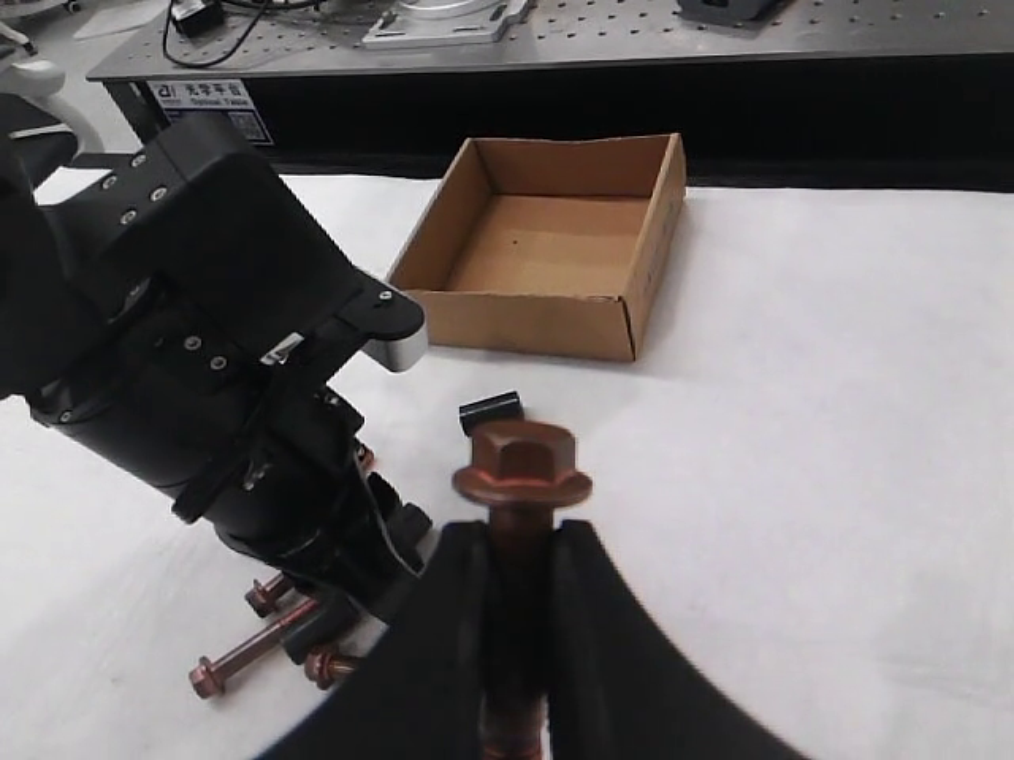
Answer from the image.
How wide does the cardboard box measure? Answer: 15.6 centimeters
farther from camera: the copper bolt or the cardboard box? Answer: the cardboard box
